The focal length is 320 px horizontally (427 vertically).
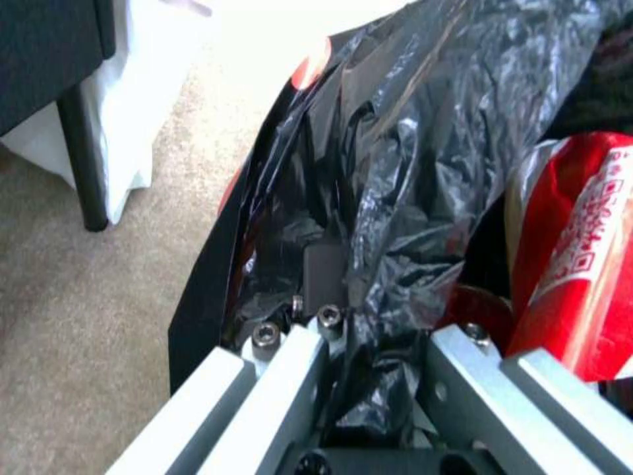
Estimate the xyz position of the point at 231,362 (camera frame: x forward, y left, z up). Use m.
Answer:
(0.083, 0.022, -0.024)

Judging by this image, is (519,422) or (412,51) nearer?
(519,422)

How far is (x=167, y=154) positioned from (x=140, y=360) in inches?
9.52

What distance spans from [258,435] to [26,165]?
19.64 inches

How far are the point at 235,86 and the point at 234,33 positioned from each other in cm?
12.9

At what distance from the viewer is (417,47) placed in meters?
0.112

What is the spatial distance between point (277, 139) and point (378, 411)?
9.9 centimetres

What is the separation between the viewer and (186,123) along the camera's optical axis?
0.537 meters

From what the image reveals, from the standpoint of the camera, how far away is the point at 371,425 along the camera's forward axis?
0.083 m

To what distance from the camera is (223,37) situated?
2.194ft

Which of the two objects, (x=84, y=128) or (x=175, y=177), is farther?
(x=175, y=177)

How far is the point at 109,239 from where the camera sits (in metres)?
0.407

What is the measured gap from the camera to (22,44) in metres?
0.190

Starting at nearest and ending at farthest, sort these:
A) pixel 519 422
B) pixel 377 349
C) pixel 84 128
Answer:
pixel 519 422, pixel 377 349, pixel 84 128

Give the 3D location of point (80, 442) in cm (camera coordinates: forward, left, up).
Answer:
(31.5, 23.2, -15.2)

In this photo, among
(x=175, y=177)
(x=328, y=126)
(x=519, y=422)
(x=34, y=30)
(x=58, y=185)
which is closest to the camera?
(x=519, y=422)

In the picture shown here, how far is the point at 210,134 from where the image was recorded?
0.548 meters

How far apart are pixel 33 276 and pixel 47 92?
0.724 feet

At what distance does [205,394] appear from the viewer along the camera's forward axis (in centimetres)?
7.4

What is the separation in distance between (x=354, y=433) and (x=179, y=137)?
1.701ft

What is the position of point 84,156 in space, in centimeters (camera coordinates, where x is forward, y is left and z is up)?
(32.9, 23.9, 6.2)

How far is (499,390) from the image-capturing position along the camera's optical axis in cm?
7.2

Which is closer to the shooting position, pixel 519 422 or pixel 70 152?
pixel 519 422
